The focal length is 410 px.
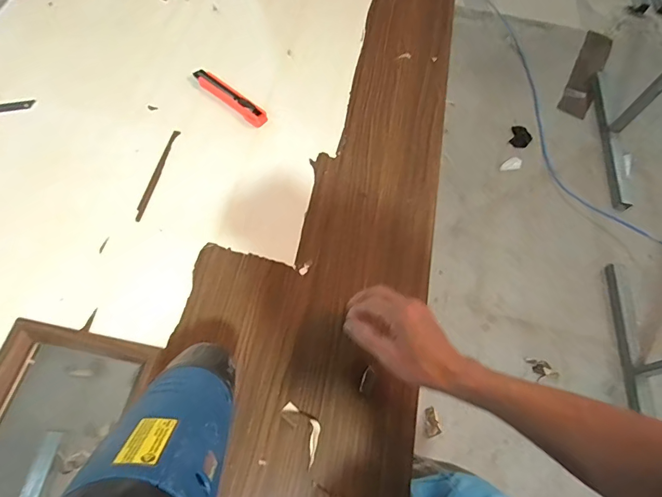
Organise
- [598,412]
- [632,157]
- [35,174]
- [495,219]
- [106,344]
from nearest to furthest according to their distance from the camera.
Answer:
[598,412], [106,344], [35,174], [495,219], [632,157]

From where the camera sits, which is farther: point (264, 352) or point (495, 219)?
point (495, 219)

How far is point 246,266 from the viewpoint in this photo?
57.5cm

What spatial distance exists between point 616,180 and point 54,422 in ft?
7.832

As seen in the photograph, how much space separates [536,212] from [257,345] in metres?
1.581

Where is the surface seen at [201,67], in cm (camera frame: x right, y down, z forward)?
(-23.0, -32.2, 73.5)

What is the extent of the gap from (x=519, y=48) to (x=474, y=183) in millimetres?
1087

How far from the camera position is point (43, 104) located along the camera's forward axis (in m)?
0.680

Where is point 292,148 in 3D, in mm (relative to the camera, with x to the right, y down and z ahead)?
(-63, -162, 672)

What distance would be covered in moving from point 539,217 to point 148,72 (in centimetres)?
158.3

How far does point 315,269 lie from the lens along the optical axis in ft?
1.913

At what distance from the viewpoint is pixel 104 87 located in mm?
707

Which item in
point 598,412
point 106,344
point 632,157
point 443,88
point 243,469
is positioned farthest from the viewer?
point 632,157

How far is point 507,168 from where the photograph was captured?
183.8 centimetres

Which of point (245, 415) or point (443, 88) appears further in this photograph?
point (443, 88)

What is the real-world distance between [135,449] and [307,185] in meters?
0.484

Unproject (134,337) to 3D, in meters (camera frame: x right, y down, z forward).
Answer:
(-0.247, 0.112, 0.518)

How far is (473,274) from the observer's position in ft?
5.212

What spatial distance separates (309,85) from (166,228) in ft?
1.192

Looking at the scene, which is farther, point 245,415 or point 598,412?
point 245,415

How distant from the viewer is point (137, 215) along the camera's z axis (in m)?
0.597

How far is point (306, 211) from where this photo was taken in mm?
624

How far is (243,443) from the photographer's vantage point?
474 millimetres
